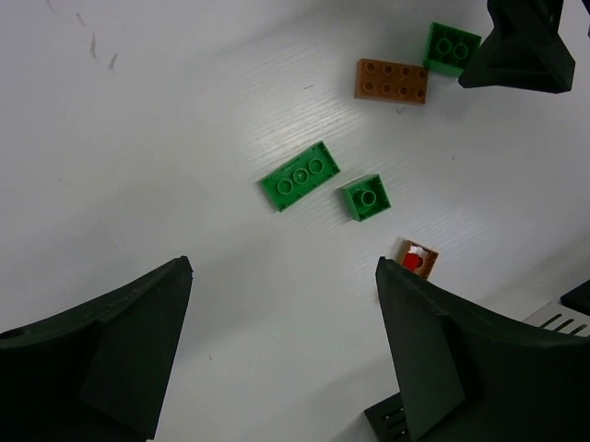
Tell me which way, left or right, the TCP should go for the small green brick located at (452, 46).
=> right
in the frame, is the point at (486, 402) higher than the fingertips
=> nope
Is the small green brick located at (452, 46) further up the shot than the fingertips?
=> yep
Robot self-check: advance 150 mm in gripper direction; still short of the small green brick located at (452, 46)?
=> yep
